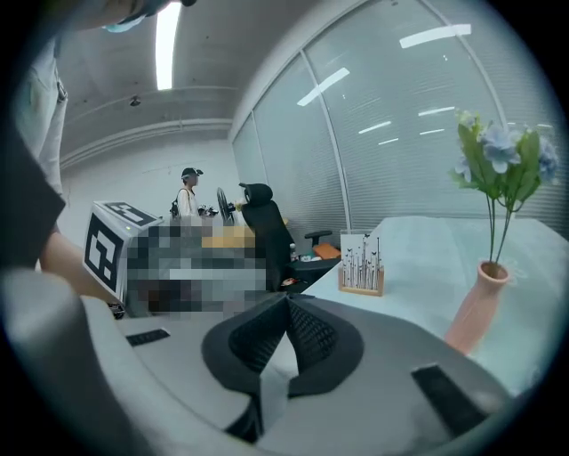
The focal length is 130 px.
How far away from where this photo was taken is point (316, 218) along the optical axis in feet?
4.28

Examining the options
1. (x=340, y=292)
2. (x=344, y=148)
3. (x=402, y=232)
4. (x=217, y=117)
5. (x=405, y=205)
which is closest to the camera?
(x=340, y=292)

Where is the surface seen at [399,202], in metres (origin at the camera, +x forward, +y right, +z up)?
(0.687, 0.719, 0.142)

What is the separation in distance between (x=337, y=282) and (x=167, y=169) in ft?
10.51

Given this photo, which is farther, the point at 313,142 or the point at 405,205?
the point at 313,142

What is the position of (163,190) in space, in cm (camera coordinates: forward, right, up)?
(199.1, -234.3, 67.0)

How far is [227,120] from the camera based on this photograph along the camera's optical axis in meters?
2.13

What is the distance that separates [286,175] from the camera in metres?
1.47

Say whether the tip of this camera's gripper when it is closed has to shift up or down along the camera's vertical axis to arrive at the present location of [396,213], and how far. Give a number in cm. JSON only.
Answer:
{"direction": "up", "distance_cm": 13.0}

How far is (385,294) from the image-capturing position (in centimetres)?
23.7

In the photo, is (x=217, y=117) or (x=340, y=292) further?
(x=217, y=117)

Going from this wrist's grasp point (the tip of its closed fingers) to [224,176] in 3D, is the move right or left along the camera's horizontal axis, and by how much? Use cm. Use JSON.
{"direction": "left", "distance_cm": 126.0}

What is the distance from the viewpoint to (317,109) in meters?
0.91

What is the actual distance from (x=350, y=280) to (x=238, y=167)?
110.82 inches

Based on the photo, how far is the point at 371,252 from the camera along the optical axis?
0.847 feet

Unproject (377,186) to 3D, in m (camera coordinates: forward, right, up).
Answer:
(0.777, 0.617, 0.258)

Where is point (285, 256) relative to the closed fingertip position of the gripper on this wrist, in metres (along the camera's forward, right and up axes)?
(0.869, 0.010, -0.177)

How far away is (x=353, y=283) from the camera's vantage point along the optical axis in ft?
0.92

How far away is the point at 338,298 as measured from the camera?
27.2cm

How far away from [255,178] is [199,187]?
1249mm

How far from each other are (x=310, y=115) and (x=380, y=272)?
1.30 meters

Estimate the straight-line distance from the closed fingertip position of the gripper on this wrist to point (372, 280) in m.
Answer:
0.26

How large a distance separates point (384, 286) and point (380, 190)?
749 millimetres

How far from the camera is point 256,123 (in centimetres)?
162.7

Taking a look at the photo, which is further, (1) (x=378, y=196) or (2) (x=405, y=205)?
(1) (x=378, y=196)

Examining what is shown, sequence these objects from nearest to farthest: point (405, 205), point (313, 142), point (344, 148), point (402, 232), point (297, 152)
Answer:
point (402, 232), point (405, 205), point (344, 148), point (313, 142), point (297, 152)

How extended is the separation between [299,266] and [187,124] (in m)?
2.99
